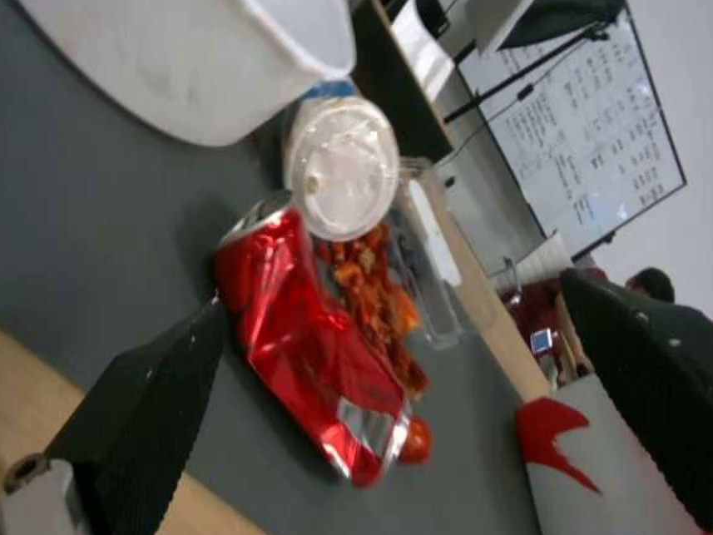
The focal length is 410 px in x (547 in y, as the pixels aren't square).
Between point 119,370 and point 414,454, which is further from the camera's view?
point 414,454

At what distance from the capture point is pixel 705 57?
2.33m

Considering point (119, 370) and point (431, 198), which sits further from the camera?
point (431, 198)

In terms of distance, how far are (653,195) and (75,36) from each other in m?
3.22

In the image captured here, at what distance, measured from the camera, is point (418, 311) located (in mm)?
396

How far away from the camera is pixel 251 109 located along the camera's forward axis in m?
0.24

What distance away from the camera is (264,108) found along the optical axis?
0.793ft

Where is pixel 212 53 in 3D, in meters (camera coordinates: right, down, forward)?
(-0.069, -0.077, 0.193)

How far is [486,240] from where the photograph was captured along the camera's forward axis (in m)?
3.07

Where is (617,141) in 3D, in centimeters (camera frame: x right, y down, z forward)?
(162.8, -58.8, 249.7)

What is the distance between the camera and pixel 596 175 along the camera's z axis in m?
2.61

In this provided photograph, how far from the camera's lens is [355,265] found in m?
0.34

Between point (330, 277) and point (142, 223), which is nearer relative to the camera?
point (142, 223)

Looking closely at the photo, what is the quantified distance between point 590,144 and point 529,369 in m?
2.11

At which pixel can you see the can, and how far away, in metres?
(310,349), 0.228 metres

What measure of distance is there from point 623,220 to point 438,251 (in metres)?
2.81

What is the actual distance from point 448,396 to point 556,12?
1.10 m

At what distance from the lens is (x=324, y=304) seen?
240 mm
